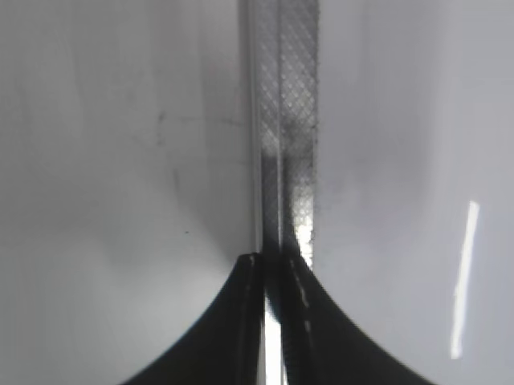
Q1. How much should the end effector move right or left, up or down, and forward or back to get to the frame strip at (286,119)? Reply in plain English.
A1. 0.6 cm to the right, 5.0 cm up and 0.4 cm forward, gripper frame.

